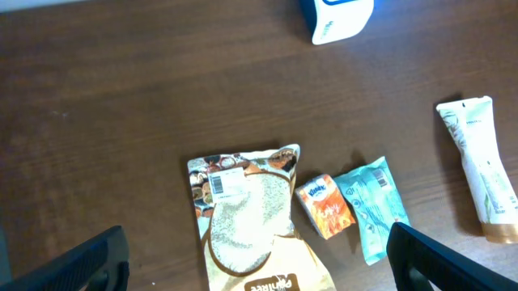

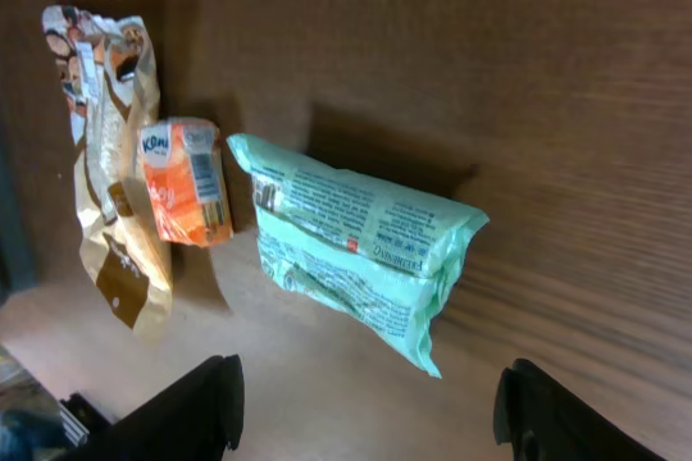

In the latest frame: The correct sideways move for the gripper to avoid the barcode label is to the right.
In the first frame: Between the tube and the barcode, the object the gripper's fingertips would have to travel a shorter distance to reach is the barcode.
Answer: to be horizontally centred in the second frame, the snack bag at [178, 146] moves right.
